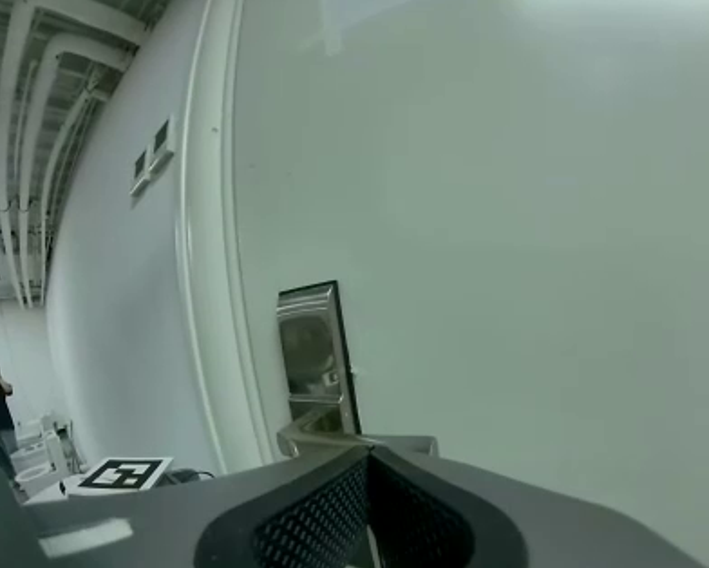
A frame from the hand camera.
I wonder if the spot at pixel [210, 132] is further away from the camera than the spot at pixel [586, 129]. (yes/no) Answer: Yes.
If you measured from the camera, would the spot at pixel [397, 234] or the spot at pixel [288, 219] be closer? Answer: That would be the spot at pixel [397, 234].
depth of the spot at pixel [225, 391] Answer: About 0.305m from the camera.
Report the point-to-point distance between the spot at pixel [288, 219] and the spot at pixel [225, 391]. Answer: Roughly 0.218m in a straight line.
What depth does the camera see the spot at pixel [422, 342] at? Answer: It's 0.195m away.
